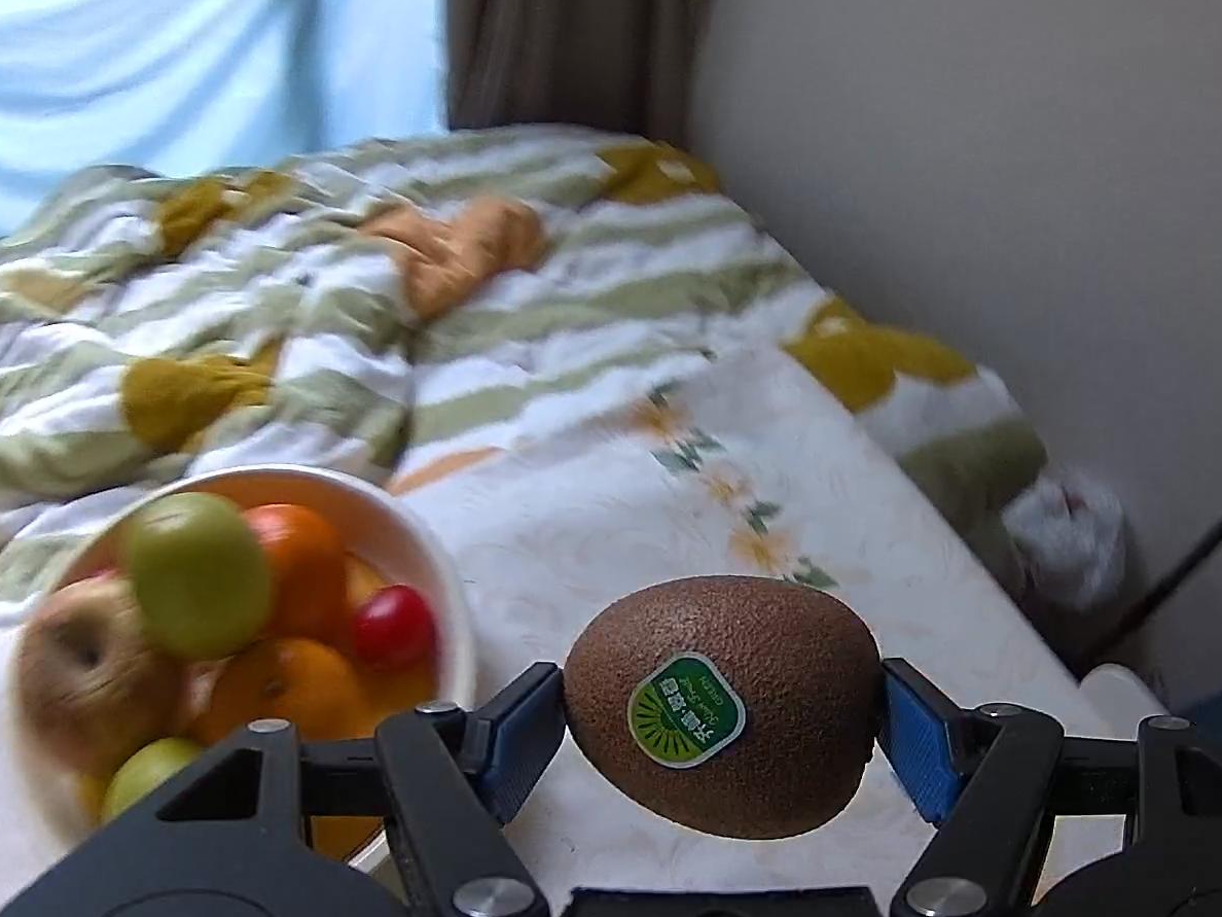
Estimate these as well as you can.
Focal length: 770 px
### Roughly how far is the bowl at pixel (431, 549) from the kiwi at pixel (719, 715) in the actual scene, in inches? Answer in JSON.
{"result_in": 7.0}

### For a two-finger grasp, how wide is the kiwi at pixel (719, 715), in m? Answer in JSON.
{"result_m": 0.058}

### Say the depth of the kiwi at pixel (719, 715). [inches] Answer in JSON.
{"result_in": 5.1}

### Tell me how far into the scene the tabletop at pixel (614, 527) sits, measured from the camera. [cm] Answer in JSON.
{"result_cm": 33.6}

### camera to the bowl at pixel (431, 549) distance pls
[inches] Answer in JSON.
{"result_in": 10.6}

